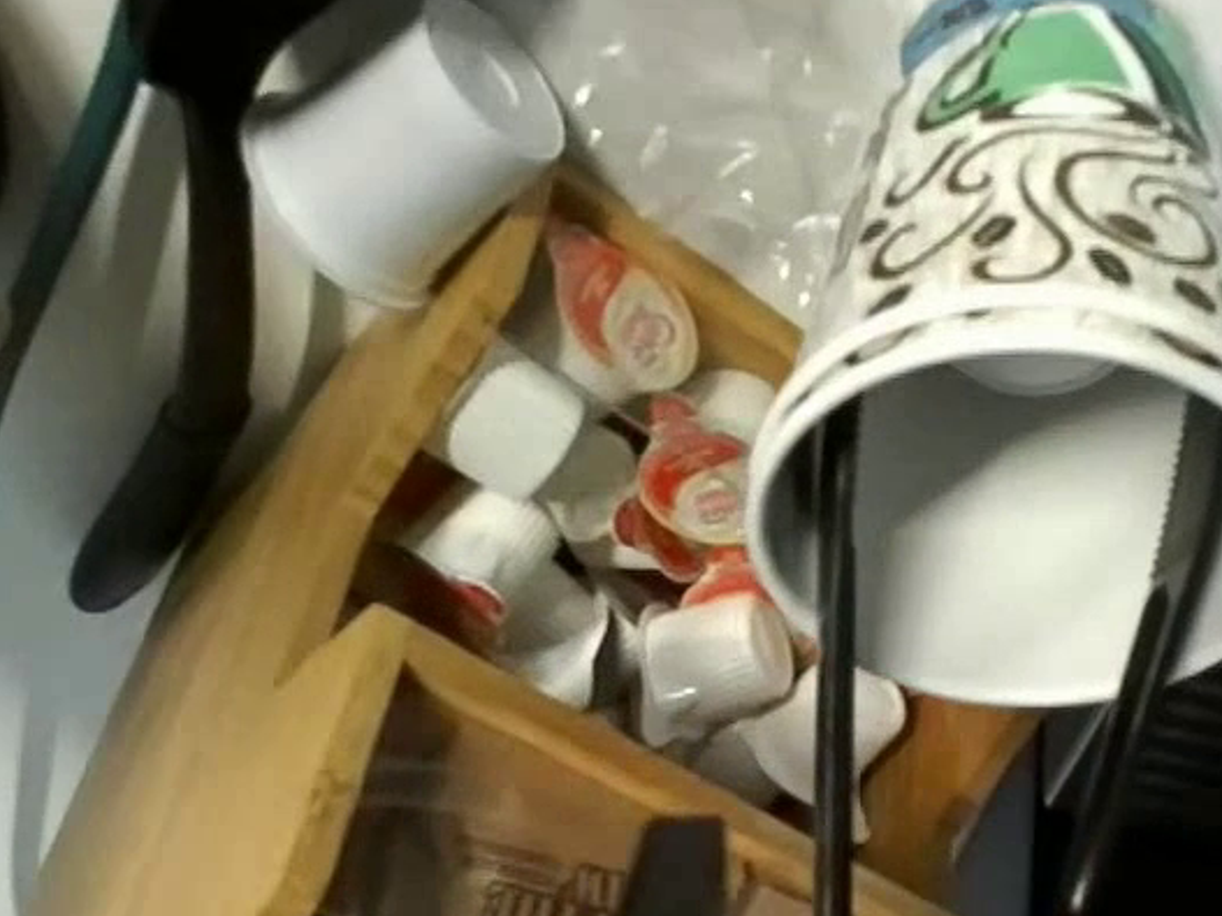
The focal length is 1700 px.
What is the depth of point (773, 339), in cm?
37.4
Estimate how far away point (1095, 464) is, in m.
0.31
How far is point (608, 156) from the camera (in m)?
0.35
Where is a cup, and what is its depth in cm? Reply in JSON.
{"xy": [1039, 258], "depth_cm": 24.6}
